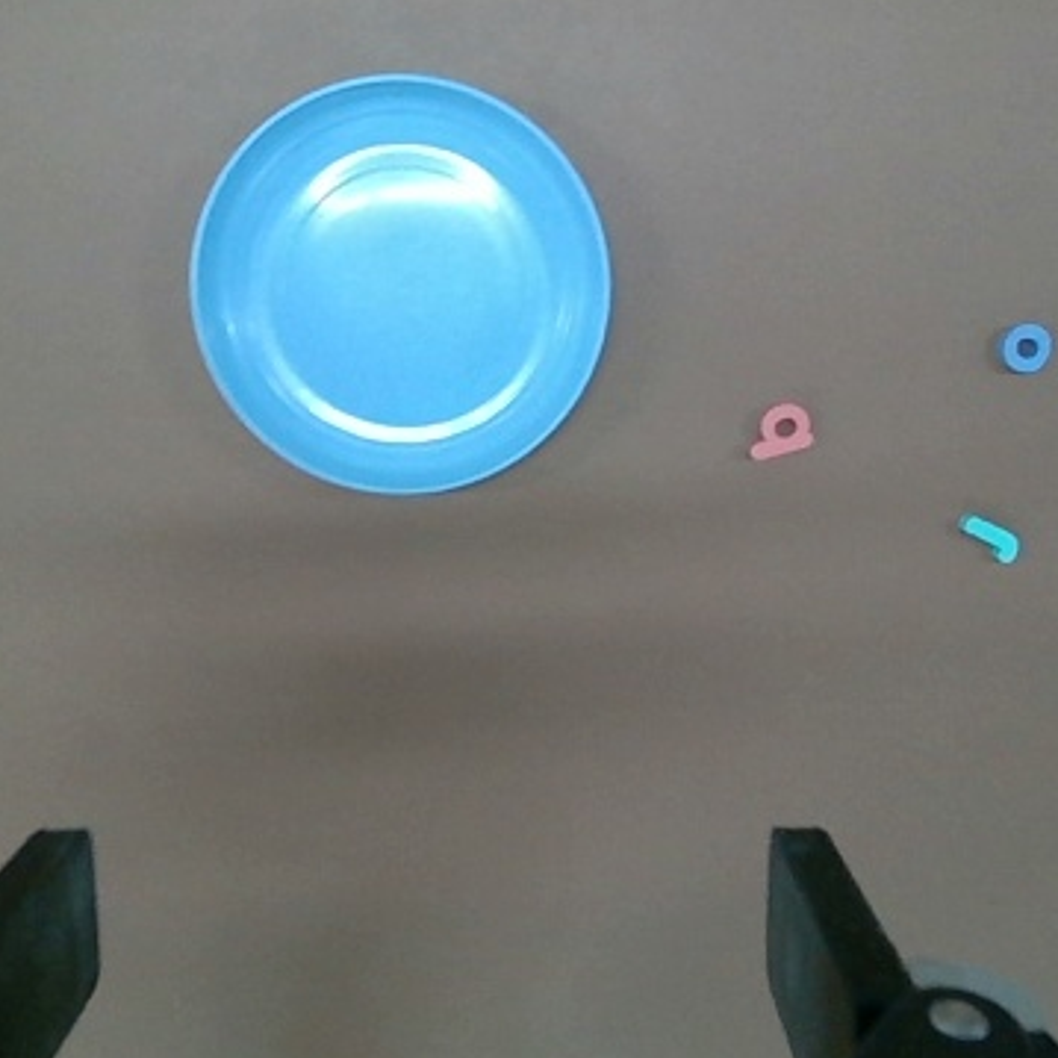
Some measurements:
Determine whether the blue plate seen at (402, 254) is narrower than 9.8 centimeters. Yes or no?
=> no
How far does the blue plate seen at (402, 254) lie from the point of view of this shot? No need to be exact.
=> 56 centimeters
